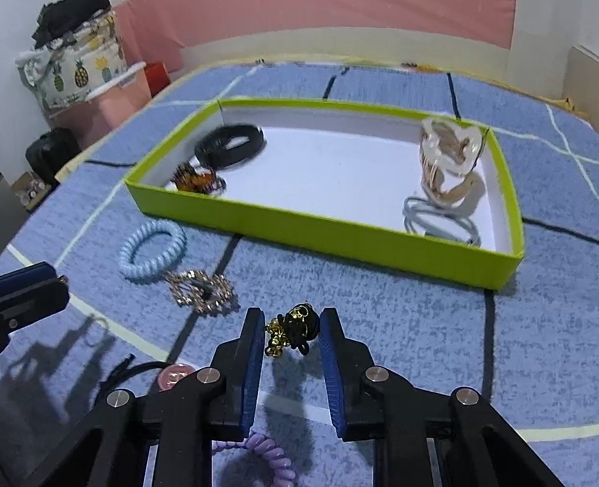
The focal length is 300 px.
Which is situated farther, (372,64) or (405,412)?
(372,64)

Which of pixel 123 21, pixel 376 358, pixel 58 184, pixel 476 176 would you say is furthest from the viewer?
pixel 123 21

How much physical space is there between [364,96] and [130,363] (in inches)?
13.87

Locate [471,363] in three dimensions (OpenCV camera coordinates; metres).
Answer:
(0.088, 0.061, 0.125)

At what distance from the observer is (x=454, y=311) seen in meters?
0.146

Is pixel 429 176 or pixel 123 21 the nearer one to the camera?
pixel 429 176

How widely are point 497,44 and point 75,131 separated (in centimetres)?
202.2

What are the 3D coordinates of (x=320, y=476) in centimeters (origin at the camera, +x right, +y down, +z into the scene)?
(1.0, 10.0, 10.0)

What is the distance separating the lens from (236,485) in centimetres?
9.8

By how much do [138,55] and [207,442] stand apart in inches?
84.70

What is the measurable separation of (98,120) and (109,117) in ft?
0.211

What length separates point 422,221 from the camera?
0.188 m

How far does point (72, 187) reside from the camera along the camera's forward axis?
27.9cm

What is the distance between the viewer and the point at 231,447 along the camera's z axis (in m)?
0.110

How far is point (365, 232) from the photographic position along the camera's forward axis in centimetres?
15.2

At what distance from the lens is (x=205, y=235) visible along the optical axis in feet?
0.651

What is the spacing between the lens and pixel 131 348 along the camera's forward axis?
147 millimetres

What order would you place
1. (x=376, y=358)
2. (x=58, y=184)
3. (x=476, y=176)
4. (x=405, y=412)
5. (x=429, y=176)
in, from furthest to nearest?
(x=58, y=184) → (x=476, y=176) → (x=429, y=176) → (x=376, y=358) → (x=405, y=412)

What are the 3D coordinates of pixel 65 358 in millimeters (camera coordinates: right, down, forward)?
(-152, 76, 141)

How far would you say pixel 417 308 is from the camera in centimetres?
15.0

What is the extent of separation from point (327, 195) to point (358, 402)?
161 millimetres

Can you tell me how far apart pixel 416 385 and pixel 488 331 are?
0.052m

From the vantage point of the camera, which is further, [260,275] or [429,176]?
[429,176]
